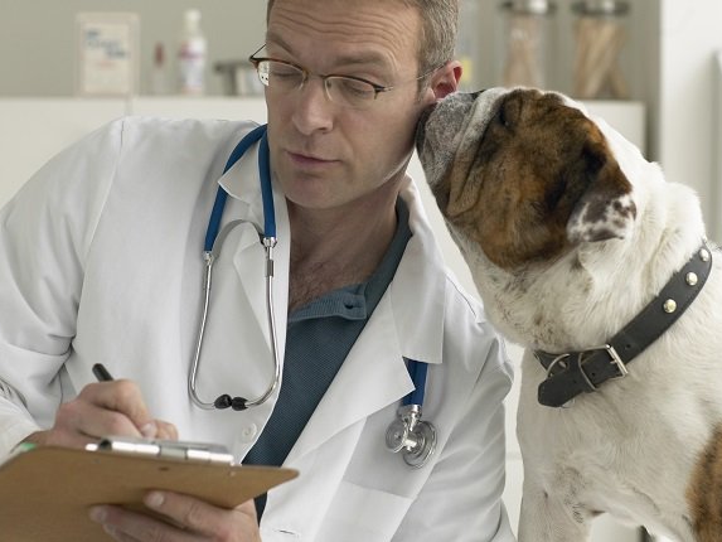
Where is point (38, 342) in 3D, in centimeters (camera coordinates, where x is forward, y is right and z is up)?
(143, -37, -8)

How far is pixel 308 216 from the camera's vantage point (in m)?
1.58

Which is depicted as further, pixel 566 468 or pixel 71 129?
pixel 71 129

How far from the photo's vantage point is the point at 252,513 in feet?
3.90

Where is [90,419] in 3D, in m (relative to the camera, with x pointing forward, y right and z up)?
(1.10, -0.24, -0.13)

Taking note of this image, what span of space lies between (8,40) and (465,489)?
2.06 m

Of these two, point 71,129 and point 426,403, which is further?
point 71,129

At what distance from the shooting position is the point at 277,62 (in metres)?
1.44

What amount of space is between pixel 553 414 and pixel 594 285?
169 millimetres

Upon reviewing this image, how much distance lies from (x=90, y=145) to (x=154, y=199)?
11 centimetres

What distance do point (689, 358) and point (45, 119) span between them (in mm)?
1894

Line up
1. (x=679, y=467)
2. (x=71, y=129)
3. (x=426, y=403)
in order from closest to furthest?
(x=679, y=467)
(x=426, y=403)
(x=71, y=129)

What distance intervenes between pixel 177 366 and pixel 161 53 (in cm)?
170

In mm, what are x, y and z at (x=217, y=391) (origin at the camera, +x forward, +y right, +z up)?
(1462, -169, -141)

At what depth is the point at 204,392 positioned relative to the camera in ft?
4.79

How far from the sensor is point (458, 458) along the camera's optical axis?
1576mm

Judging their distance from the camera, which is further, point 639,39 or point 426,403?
point 639,39

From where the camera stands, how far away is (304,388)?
1523mm

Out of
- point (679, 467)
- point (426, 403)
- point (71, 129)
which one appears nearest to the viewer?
point (679, 467)

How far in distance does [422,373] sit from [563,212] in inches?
11.7

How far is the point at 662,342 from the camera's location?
1.33 metres

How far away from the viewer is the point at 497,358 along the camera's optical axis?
63.1 inches

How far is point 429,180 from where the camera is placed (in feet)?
4.83
